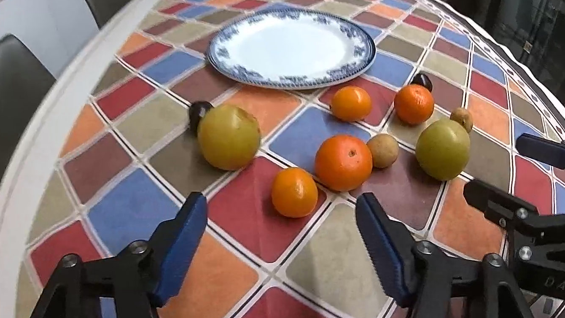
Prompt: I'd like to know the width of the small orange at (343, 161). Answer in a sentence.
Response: The small orange at (343, 161) has a width of 41 mm.

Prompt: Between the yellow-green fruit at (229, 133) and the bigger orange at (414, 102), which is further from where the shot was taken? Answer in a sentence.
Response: Comparing the yellow-green fruit at (229, 133) and the bigger orange at (414, 102), the more distant object is the bigger orange.

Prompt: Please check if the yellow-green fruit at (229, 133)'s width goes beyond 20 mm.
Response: yes

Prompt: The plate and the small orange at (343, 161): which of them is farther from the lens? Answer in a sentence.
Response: As for the plate and the small orange at (343, 161), the farther away is the plate.

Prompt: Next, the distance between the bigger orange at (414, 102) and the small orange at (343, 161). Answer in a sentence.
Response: The small orange at (343, 161) lies at a distance from the bigger orange at (414, 102) of about 101 mm.

